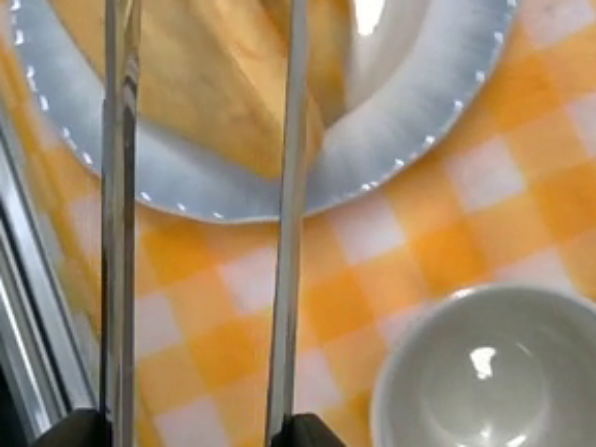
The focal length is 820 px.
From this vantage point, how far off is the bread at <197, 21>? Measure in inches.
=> 11.2 inches
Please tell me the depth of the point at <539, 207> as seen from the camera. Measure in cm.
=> 33.7 centimetres
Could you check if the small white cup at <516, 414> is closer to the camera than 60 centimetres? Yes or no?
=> yes
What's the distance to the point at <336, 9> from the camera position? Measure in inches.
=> 13.3 inches
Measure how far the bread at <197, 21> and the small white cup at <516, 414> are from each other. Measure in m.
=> 0.183 metres
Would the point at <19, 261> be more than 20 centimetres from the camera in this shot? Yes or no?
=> yes
